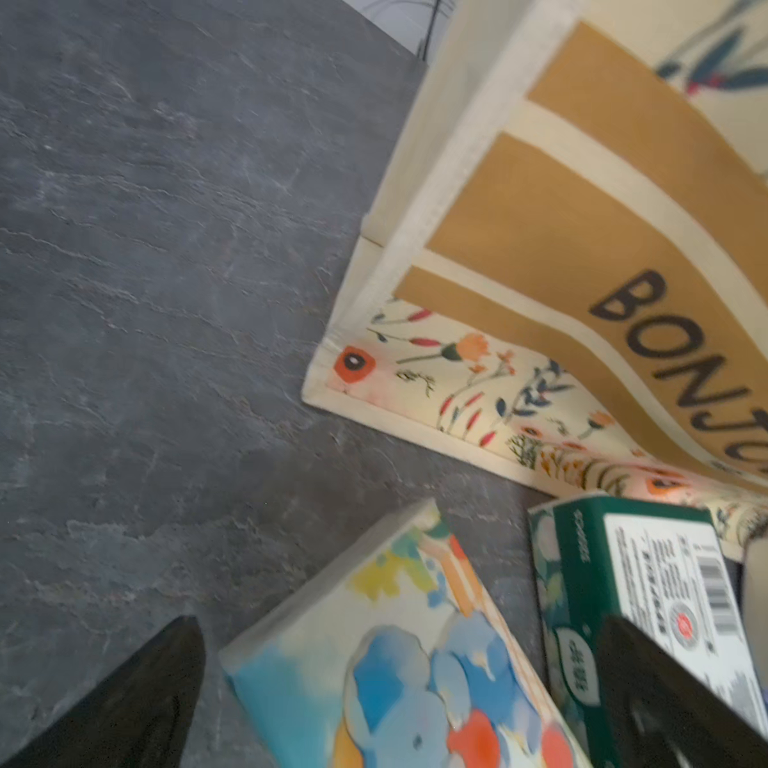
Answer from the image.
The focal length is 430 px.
Q: How far forward along the tool axis does the canvas bag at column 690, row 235 sit relative to the gripper's fingertips?
A: 0.068 m
Q: To point the jaws dead-on at the canvas bag, how much should they move horizontally and vertically in the gripper's frame?
A: 0.084 m to the right / 0.069 m up
